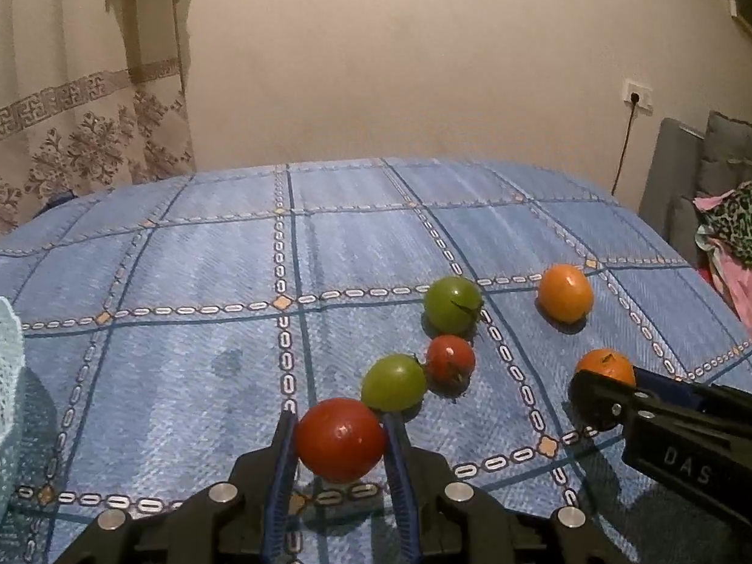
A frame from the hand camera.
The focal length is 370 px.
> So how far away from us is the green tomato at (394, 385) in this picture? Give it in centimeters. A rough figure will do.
Approximately 17 cm.
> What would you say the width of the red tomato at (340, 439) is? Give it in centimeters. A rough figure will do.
Approximately 3 cm.
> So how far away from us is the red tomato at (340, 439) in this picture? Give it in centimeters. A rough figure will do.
Approximately 11 cm.
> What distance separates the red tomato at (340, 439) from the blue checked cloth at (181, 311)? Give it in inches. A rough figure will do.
Approximately 6 in.
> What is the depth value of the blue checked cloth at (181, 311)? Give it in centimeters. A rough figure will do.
Approximately 23 cm.
